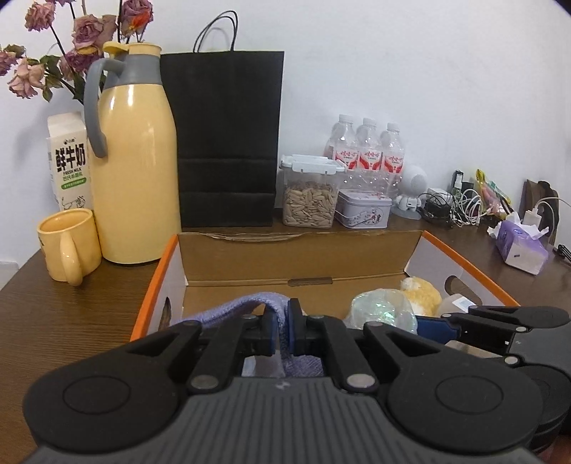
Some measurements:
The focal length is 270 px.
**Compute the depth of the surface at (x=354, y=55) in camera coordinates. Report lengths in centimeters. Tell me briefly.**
Around 49.7 centimetres.

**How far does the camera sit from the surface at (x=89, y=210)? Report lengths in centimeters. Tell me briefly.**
Estimated at 31.8 centimetres.

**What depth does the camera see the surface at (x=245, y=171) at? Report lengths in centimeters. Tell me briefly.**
I'd say 46.4 centimetres.

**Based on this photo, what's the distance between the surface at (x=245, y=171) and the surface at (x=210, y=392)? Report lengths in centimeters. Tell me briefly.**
Just about 44.1 centimetres.

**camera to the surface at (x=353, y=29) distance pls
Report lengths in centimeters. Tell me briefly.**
Somewhere near 46.5 centimetres.

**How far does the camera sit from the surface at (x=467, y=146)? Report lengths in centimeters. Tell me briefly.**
64.5 centimetres.

